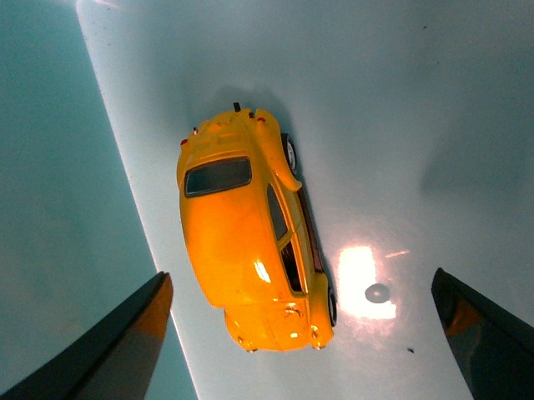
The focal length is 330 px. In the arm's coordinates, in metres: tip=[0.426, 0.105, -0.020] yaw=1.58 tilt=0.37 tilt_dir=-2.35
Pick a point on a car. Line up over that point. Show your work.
Car: pixel (251, 242)
Where the gripper would land: (304, 252)
Gap right in the image: about -0.016 m
Gap up in the image: about 0.007 m
Image right, in the arm's axes = (cos(yaw), sin(yaw)) = (cos(1.58), sin(1.58)) = (-0.009, 1.000)
Image up, in the arm's axes = (-sin(yaw), cos(yaw)) = (-1.000, -0.009)
Move = gap right * image right + gap up * image up = -0.016 * (-0.009, 1.000) + 0.007 * (-1.000, -0.009) = (-0.007, -0.016) m
Target = tip + move = (0.426, 0.105) + (-0.007, -0.016) = (0.419, 0.089) m
Length of the move = sqrt((-0.007)^2 + (-0.016)^2) = 0.017 m
Lined up before the move (within 0.02 m)? 0.017 < 0.02, so yes
